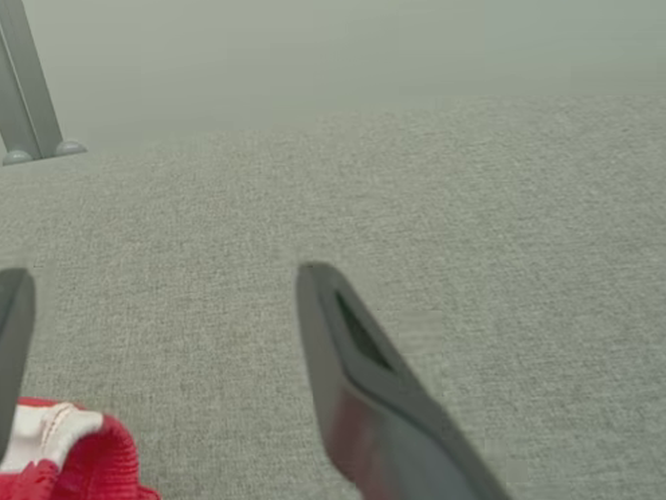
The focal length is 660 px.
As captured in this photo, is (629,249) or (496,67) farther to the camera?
(496,67)

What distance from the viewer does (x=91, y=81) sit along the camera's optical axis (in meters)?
0.701

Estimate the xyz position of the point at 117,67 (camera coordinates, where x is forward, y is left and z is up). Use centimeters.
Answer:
(69.7, 23.2, 20.2)

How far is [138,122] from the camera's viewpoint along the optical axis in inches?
29.13

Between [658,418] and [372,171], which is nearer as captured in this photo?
[658,418]

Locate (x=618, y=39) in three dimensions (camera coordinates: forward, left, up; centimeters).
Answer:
(79.3, -28.9, 22.2)

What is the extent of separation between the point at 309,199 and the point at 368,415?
0.276 m

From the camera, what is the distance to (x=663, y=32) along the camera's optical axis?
79.9 cm

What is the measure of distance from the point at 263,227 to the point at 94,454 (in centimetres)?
16.7

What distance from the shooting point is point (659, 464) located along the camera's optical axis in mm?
235

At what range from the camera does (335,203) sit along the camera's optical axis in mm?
353

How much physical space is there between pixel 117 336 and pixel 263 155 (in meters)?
0.177

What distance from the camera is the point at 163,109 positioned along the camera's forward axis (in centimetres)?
73.6

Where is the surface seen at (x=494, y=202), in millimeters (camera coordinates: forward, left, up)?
(349, -73, 23)

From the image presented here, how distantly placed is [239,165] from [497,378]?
0.660 ft

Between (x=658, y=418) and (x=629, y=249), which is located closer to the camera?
(x=658, y=418)

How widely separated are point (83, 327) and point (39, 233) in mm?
92

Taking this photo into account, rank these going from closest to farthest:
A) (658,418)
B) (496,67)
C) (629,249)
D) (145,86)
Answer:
(658,418), (629,249), (145,86), (496,67)

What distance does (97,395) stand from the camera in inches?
9.70

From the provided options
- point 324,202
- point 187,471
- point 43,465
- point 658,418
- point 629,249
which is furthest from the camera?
point 324,202

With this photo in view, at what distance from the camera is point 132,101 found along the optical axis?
0.723 m

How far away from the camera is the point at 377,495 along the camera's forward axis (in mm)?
81

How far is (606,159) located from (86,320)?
0.893ft
